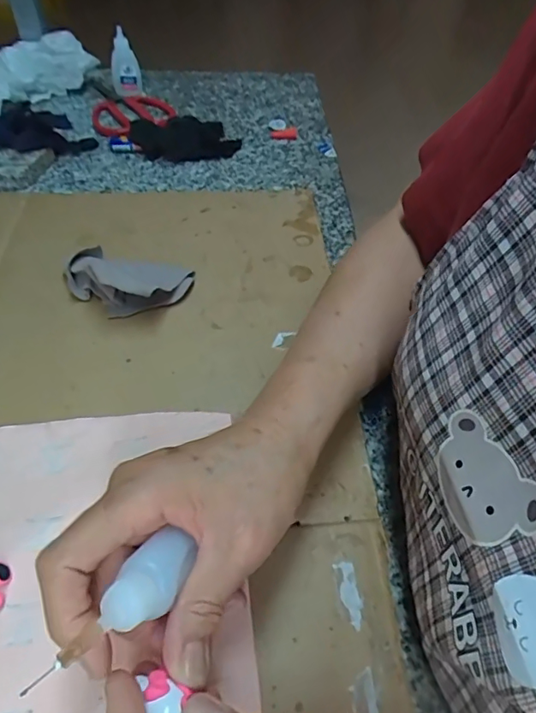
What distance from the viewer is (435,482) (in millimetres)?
214

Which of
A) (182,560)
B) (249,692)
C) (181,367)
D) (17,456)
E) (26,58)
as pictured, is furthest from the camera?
(26,58)

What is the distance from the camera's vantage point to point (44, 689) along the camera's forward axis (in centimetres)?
22.2

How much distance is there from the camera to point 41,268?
1.360ft

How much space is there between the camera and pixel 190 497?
0.648 feet

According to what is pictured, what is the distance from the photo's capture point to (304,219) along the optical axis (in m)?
0.47

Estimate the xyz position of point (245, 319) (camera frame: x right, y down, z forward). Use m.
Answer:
(-0.017, -0.028, 0.378)

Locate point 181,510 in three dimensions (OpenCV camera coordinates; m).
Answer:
(-0.034, 0.061, 0.196)

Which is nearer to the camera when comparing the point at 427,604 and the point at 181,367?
the point at 427,604

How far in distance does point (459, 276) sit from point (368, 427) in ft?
0.45

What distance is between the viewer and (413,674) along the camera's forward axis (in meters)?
0.24

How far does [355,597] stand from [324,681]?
0.04 m

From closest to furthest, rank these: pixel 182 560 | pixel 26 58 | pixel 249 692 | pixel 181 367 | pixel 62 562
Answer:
pixel 62 562 → pixel 182 560 → pixel 249 692 → pixel 181 367 → pixel 26 58

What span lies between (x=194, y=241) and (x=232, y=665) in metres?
0.32

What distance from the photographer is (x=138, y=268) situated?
37.4cm

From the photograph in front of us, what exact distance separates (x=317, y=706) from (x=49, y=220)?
0.43 m

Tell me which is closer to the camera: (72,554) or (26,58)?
(72,554)

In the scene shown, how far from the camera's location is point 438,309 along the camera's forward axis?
0.735ft

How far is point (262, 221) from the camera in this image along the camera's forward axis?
46.1cm

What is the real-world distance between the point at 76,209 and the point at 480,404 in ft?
1.37

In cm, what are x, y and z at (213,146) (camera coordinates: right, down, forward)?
(-5.9, -22.6, 53.8)

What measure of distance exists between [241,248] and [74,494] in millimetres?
245
